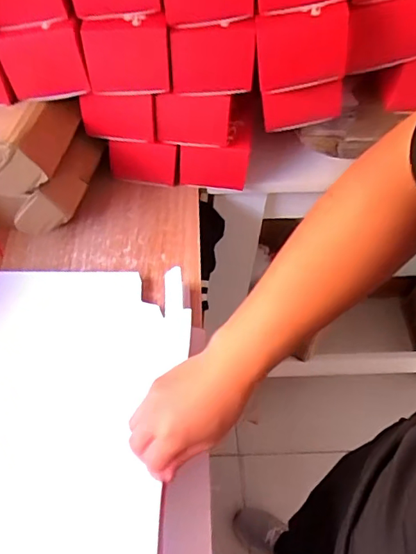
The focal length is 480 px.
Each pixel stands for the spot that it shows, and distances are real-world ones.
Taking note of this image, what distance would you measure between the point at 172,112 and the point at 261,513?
38.48 inches

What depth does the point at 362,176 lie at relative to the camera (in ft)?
1.15

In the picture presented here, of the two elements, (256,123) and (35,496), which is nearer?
(35,496)

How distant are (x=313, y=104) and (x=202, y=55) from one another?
0.14 m

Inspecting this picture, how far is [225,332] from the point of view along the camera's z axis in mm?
385

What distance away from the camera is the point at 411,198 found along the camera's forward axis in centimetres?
33.5

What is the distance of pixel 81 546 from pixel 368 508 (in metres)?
0.32

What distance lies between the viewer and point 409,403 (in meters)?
1.50

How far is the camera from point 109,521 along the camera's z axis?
518 mm

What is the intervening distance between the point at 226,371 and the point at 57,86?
382mm

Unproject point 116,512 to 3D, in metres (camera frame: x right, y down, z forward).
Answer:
(-0.107, 0.277, 0.525)

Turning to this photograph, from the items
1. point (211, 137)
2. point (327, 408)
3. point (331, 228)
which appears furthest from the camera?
point (327, 408)

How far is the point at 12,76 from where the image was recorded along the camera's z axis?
54.9 cm

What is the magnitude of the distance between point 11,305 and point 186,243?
0.23 meters

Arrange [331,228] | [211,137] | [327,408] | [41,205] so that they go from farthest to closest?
[327,408]
[211,137]
[41,205]
[331,228]

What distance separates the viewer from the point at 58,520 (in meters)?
0.51

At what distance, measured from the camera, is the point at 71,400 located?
558 millimetres

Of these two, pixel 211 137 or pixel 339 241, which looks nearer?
pixel 339 241

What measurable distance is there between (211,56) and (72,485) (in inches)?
19.93

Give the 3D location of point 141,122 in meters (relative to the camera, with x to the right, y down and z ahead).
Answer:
(-0.082, -0.182, 0.616)

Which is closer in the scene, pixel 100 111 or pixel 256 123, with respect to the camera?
pixel 100 111

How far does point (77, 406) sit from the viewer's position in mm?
555

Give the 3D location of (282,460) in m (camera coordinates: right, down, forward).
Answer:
(0.203, 0.497, 1.254)
